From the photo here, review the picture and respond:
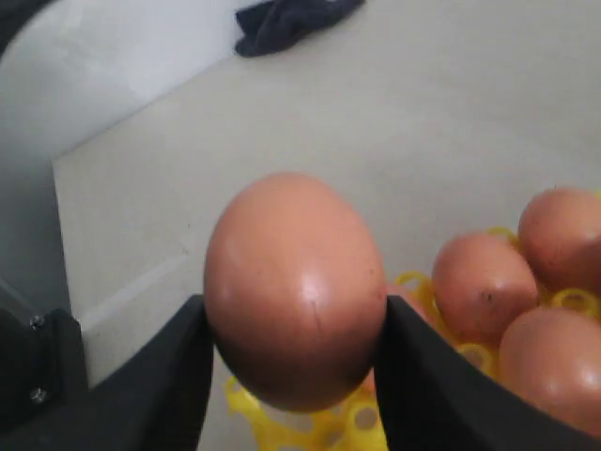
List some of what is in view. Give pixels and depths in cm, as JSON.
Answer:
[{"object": "dark cloth", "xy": [291, 22], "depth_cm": 66.5}, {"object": "brown egg", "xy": [293, 246], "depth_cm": 10.1}, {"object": "yellow tray", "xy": [311, 425], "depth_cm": 22.8}]

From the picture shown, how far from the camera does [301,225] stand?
105 mm

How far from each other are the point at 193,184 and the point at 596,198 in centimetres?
36.0

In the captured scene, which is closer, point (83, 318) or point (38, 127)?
point (83, 318)

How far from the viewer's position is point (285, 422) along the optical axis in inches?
9.29

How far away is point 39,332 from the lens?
1.048ft

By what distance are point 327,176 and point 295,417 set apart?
0.211 m

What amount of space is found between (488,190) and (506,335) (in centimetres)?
17.3

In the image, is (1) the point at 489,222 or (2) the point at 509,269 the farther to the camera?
(1) the point at 489,222

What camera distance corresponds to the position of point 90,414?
0.068 meters

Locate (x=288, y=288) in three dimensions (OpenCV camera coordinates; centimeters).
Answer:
(-0.2, 1.8, 9.7)

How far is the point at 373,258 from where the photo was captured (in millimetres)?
111

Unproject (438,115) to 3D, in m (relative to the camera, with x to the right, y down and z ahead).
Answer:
(0.123, -0.080, 0.410)

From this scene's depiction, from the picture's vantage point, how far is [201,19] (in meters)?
0.701

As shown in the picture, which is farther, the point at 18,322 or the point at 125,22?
the point at 125,22

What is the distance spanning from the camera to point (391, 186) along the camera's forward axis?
1.172ft

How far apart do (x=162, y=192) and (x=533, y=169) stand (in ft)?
1.125

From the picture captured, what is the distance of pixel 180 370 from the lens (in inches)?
3.45
